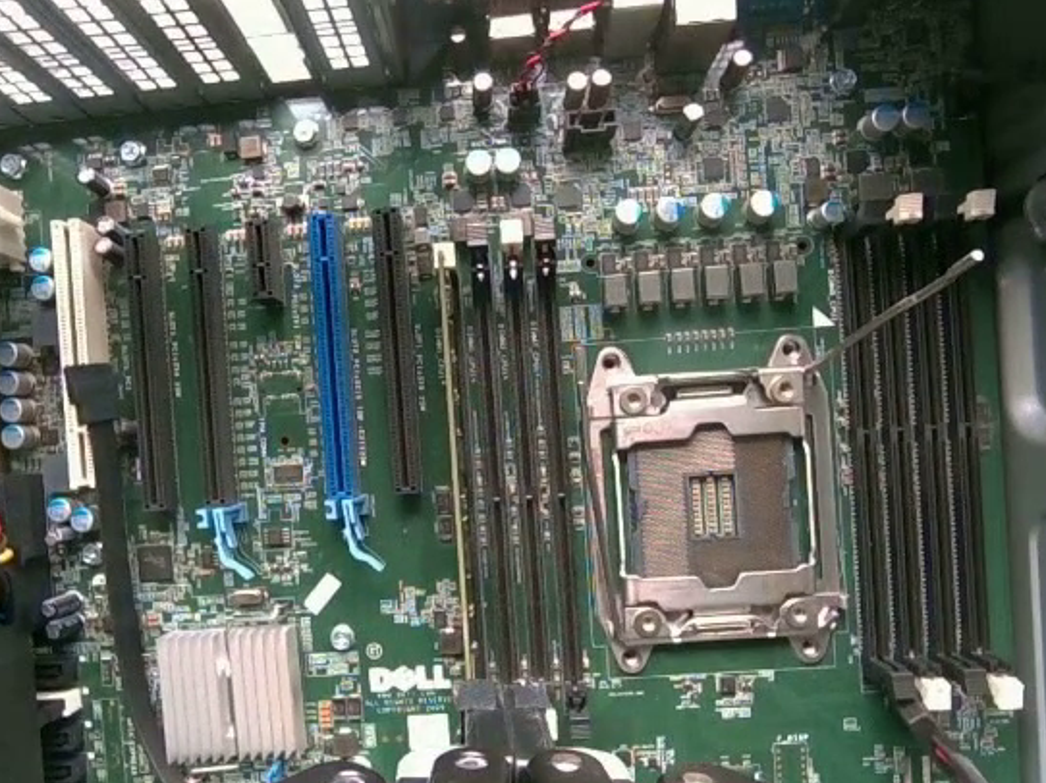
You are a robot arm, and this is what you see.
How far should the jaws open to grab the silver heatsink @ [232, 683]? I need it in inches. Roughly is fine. about 2 in
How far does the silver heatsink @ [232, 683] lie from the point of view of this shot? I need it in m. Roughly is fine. about 0.24 m
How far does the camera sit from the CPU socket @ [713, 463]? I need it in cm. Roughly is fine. about 24 cm
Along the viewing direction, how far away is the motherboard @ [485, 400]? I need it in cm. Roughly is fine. about 24 cm
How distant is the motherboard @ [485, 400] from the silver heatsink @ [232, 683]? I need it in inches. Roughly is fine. about 5 in
